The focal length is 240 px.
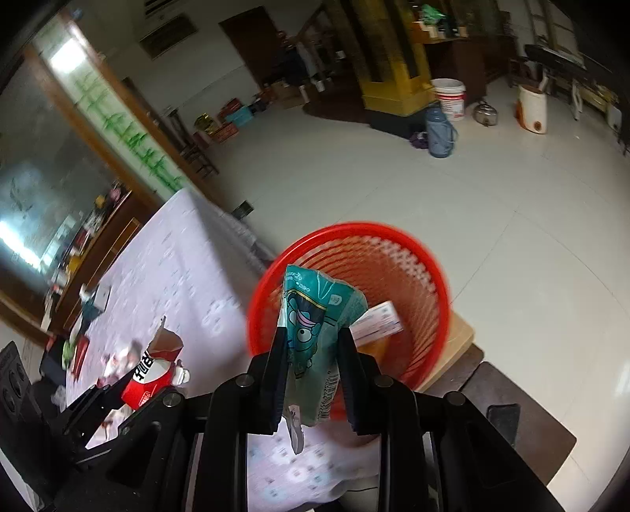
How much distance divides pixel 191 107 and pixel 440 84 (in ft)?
13.013

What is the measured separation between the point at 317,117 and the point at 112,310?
2.846 meters

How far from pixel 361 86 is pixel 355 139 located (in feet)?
1.614

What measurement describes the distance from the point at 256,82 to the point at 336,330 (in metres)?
5.055

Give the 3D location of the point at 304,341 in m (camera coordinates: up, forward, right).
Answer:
(-0.033, 0.112, -0.003)

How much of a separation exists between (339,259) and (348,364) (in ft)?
0.730

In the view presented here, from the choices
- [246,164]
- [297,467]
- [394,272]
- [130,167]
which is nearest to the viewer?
[297,467]

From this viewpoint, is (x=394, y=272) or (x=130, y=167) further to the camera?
(x=130, y=167)

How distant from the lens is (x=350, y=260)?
303 millimetres

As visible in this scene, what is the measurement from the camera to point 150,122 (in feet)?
2.607

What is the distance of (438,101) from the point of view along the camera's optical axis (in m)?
1.441

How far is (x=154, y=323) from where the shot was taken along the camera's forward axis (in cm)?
39.0

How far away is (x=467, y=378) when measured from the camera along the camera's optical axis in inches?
14.56

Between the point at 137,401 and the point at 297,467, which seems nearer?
the point at 137,401

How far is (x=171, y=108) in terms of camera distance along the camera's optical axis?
9.886 feet

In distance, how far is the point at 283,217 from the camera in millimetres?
1622

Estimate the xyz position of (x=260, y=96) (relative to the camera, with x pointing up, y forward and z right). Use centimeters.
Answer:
(320.6, 352.5, -92.4)

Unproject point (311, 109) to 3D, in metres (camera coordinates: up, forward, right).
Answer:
(2.070, 2.600, 0.011)

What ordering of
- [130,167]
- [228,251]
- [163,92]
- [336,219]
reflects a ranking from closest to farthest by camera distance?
[228,251] → [130,167] → [336,219] → [163,92]

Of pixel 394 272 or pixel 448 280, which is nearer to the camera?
pixel 394 272

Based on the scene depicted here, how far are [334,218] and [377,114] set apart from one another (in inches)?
43.12

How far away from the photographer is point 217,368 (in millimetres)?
274

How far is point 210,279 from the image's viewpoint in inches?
14.64
